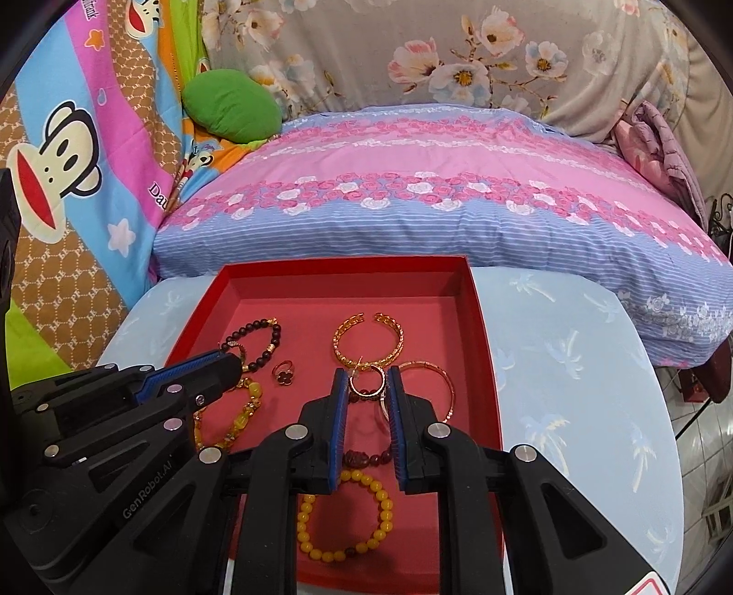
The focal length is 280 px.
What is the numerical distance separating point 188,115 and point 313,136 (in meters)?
0.38

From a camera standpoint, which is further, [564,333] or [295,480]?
[564,333]

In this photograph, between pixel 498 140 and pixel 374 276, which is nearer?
pixel 374 276

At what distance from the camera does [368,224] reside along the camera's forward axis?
12.68 inches

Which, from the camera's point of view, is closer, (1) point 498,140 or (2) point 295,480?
(2) point 295,480

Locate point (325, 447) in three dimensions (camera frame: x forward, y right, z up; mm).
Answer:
(76, -12, -41)

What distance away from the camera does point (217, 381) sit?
115mm

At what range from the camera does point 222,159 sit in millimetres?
568

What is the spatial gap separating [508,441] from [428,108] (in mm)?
993

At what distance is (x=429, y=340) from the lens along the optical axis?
234 mm

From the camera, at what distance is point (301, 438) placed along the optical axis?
0.248 feet

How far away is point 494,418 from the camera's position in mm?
137

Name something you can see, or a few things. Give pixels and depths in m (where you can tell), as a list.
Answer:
- red tray [480, 348]: 0.178 m
- thin ring [366, 381]

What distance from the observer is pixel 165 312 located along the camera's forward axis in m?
0.30

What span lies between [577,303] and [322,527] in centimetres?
30.6

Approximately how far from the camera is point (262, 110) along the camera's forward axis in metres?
0.67

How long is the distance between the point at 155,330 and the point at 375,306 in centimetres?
27.5

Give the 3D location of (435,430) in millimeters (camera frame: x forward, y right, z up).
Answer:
(75, 20, -35)
